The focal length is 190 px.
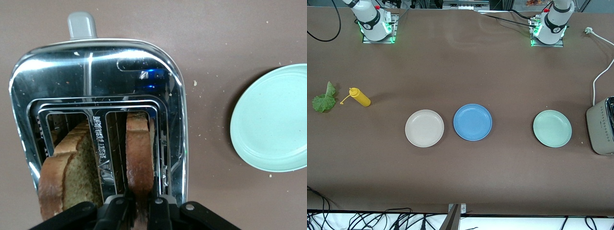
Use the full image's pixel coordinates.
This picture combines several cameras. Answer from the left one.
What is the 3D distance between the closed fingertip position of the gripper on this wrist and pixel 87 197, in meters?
0.057

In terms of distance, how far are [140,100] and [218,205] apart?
371 millimetres

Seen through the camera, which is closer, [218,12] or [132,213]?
[132,213]

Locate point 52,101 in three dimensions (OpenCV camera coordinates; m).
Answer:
(-0.085, -0.013, 0.152)

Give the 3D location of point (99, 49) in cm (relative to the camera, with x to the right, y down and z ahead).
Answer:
(-4.2, -5.1, 14.0)

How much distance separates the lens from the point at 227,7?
0.938 feet

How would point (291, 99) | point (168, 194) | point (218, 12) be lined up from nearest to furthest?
point (168, 194), point (218, 12), point (291, 99)

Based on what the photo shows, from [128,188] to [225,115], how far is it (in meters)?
0.260

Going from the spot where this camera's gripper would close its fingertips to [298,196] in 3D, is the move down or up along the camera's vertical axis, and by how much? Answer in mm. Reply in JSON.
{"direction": "down", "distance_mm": 109}

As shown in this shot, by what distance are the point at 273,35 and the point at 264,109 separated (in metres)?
0.123

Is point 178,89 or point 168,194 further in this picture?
point 168,194

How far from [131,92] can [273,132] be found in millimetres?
314

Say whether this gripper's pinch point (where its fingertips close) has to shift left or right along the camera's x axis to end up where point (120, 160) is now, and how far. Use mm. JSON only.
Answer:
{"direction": "left", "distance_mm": 23}

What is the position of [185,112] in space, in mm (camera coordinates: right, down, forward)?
(26, -4, 160)

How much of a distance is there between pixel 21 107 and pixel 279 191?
48.1 centimetres

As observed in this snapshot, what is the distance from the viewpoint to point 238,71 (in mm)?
317

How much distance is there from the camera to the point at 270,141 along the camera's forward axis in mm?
351

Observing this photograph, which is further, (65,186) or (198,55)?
(198,55)

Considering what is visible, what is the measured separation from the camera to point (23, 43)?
0.311m

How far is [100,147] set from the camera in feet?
0.546

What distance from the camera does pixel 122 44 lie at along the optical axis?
0.140 meters

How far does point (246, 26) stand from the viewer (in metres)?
0.294

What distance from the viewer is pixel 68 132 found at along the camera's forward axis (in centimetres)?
18.4

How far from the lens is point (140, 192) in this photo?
13.3 centimetres

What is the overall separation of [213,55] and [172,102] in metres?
0.201

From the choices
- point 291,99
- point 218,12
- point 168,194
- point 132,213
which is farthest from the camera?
point 291,99

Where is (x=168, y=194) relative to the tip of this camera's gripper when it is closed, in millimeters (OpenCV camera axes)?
(24, 13, 17)
